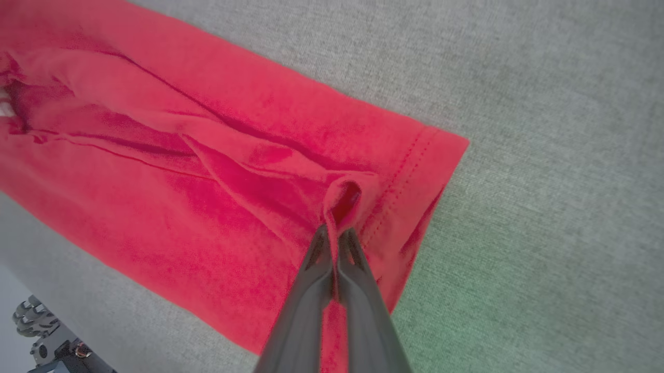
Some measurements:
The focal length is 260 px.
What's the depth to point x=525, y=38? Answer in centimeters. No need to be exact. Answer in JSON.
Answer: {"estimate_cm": 11}
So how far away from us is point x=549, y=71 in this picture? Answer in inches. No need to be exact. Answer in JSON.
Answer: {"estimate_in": 4}
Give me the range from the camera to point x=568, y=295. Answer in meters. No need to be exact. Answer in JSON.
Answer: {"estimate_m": 0.10}
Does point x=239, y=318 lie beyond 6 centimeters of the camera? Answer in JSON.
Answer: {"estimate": true}
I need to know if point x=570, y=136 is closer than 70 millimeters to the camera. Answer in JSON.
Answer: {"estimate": false}
